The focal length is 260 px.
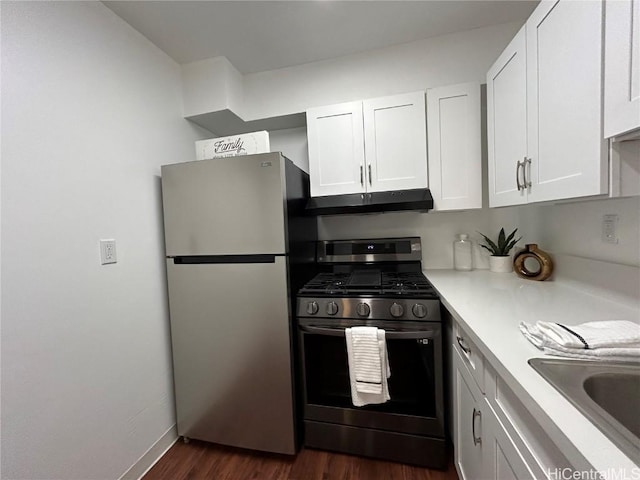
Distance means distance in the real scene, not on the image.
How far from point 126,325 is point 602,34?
2226mm

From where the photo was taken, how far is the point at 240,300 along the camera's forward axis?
1468mm

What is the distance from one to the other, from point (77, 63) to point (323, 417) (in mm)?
2197

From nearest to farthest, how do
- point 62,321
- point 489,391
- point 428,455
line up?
1. point 489,391
2. point 62,321
3. point 428,455

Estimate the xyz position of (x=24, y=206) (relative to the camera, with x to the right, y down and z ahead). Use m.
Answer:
(-1.15, -0.13, 1.00)

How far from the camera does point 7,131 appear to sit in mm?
966

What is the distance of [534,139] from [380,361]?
1.21 meters

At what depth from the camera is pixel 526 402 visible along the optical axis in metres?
0.57

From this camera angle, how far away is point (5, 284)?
937 millimetres

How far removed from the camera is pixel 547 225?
1.55 meters

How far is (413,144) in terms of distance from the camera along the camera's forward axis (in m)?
1.67

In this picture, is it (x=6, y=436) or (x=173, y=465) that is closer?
(x=6, y=436)

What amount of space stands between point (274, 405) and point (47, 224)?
1386mm

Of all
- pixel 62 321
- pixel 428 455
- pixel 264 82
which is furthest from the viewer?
pixel 264 82

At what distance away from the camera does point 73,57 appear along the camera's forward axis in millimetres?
1199

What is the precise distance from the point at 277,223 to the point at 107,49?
1.28m

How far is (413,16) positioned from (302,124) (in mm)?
1009

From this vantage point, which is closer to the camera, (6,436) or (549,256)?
(6,436)

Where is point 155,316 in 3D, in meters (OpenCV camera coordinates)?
(-1.00, 0.46, 1.56)

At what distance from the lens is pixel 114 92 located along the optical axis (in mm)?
1384

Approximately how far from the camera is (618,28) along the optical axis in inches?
27.7

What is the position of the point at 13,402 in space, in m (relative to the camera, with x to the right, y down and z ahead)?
(-1.13, 0.60, 0.95)
